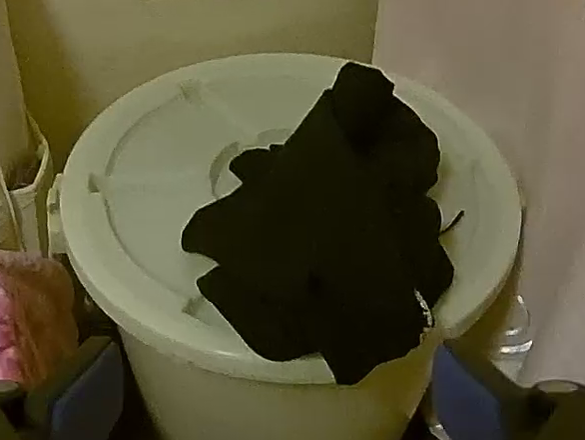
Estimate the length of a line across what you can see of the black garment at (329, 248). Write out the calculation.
Real size: about 23.5 cm
Edges: (236, 327), (438, 157)
Size in pixels = sqrt((438 - 236)^2 + (327 - 157)^2) = 264 px
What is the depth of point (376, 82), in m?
0.666
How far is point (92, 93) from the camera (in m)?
0.908
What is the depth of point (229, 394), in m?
0.644
